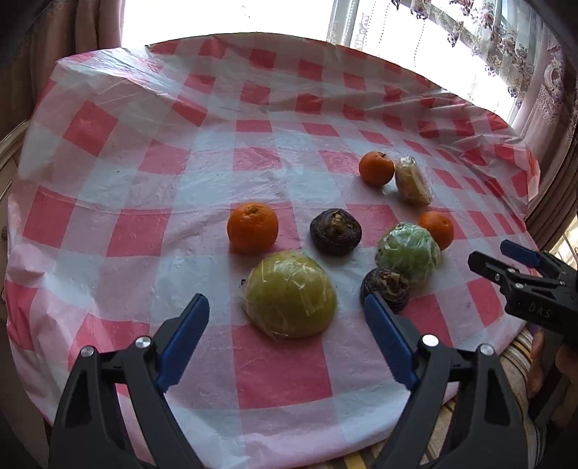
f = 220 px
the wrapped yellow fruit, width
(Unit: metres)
Around 0.058 m, I'd say.
